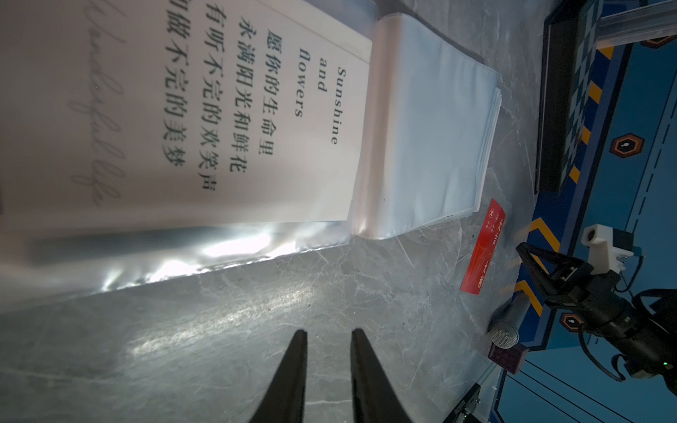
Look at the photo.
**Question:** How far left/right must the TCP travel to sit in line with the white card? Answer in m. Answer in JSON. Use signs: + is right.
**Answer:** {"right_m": -0.073}

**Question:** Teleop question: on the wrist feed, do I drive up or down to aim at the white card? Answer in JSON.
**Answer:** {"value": "up"}

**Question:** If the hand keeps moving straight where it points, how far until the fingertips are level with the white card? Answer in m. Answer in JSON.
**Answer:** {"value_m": 0.024}

